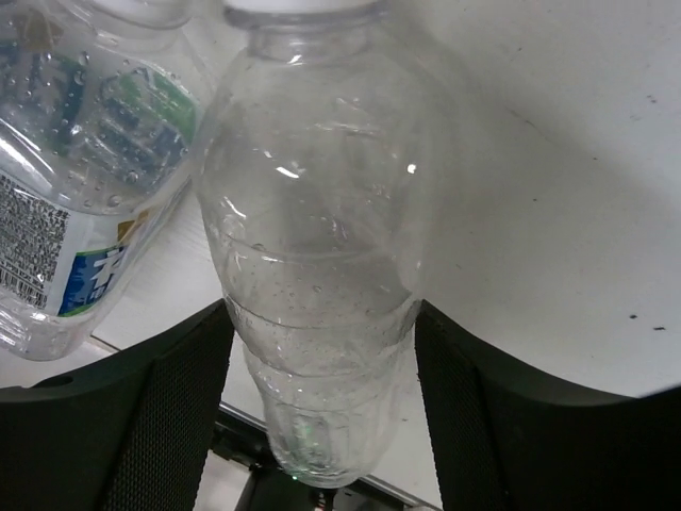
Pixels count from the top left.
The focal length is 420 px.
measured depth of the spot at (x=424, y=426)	25.5 cm
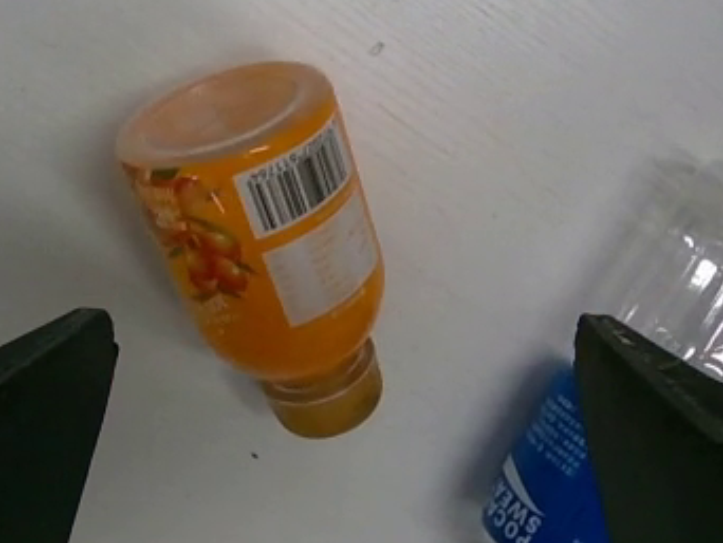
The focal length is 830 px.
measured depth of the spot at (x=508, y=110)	29.8 cm
